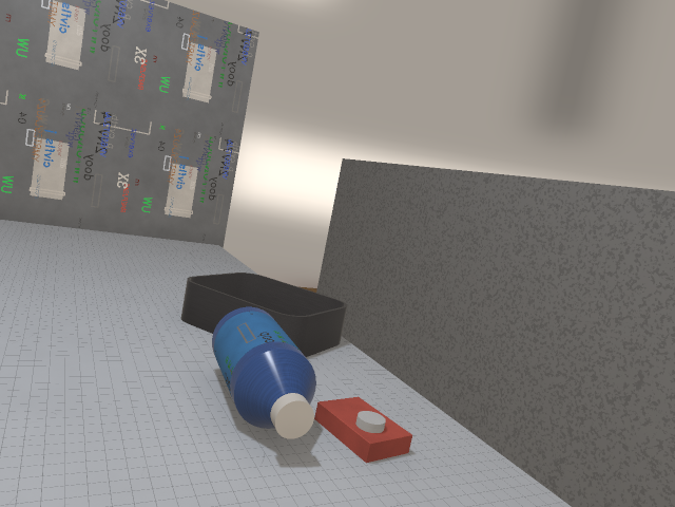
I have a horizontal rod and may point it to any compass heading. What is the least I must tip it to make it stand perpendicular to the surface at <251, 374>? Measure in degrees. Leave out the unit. 26
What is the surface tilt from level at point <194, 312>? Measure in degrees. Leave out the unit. 90
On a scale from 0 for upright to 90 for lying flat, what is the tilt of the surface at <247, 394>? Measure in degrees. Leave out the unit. 1
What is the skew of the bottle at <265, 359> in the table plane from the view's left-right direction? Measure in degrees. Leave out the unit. 68
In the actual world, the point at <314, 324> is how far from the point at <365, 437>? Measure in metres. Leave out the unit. 0.222
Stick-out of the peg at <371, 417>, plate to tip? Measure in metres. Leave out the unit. 0.008
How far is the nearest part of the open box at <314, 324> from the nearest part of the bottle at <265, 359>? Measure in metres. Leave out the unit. 0.044
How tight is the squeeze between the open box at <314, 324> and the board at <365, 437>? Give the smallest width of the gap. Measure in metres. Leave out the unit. 0.131
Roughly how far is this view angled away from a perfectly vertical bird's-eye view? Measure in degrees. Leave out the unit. 83
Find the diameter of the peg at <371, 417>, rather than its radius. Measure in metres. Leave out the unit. 0.024
